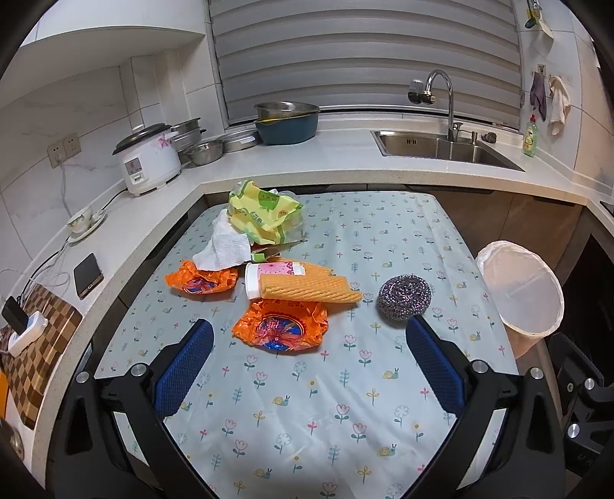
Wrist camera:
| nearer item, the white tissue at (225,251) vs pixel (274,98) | the white tissue at (225,251) |
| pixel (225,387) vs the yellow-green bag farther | the yellow-green bag |
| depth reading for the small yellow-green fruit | not in frame |
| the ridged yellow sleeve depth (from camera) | 29.3 centimetres |
